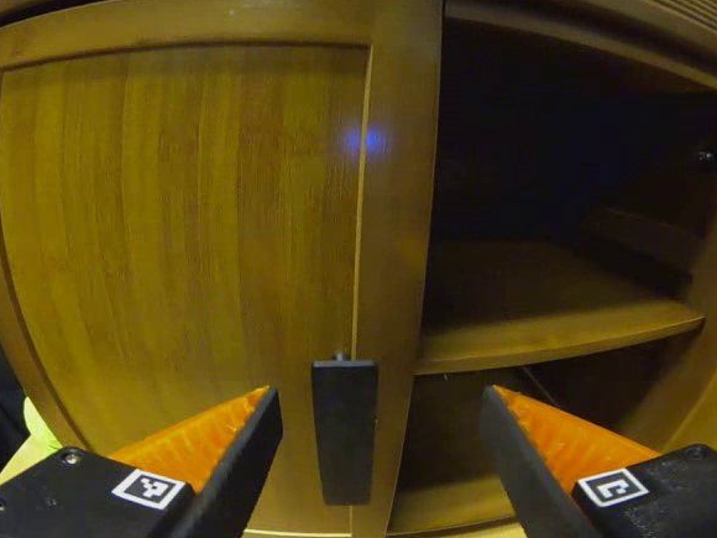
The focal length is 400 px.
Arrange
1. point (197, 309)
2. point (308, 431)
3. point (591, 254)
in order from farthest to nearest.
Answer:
point (591, 254) > point (308, 431) > point (197, 309)

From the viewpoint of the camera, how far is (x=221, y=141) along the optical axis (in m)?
0.153

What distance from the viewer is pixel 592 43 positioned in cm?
14.4

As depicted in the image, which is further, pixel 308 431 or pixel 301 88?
pixel 308 431

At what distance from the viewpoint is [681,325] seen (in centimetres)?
22.7

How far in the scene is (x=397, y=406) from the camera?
0.710ft

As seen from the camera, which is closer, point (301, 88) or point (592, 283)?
point (301, 88)

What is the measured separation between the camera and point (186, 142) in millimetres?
152

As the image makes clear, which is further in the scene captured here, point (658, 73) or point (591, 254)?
point (591, 254)

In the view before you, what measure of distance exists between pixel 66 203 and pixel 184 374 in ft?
0.396

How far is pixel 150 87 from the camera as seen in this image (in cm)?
13.9

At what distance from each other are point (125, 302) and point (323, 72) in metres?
0.160

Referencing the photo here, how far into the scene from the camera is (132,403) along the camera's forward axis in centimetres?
21.2

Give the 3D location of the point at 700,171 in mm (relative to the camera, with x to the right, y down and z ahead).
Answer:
(277, -77, 223)

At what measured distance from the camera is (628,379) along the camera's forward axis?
340 mm

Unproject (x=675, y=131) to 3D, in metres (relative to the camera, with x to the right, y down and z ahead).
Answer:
(0.275, -0.123, 0.241)

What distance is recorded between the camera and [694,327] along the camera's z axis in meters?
0.231

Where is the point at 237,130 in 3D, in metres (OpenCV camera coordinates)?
(-0.052, -0.064, 0.152)

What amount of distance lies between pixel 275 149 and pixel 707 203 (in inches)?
12.60

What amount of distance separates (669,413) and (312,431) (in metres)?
0.325

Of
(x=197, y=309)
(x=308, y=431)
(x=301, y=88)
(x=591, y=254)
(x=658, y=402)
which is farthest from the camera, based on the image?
(x=591, y=254)

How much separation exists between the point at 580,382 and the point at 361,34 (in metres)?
0.498

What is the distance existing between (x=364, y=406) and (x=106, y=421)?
18.9 centimetres
